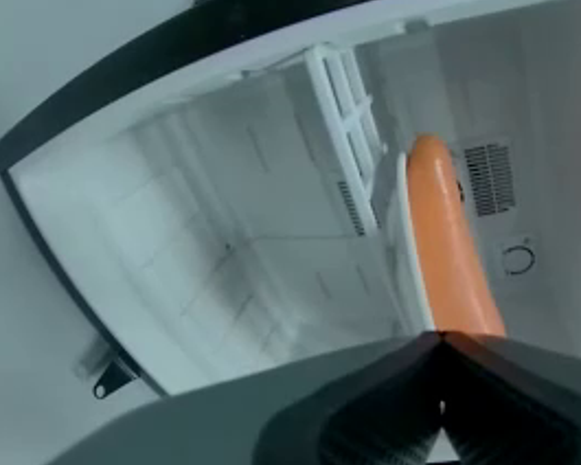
Quick one: depth of pixel (408, 106) in cm? 30.5cm
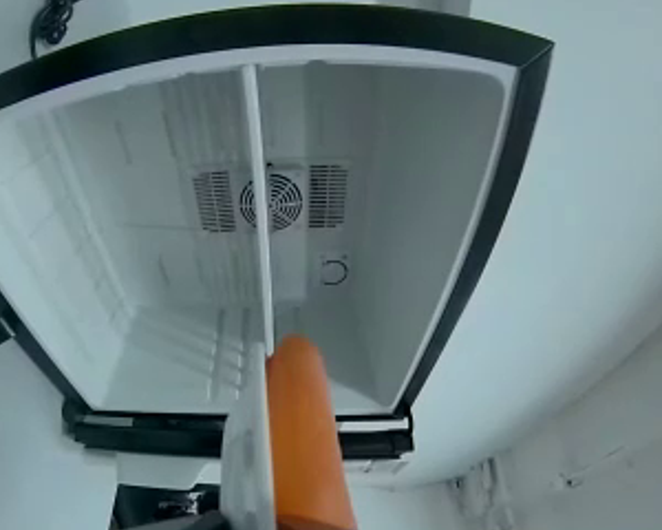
Quick one: depth of pixel (43, 338) in cm? 26.0cm
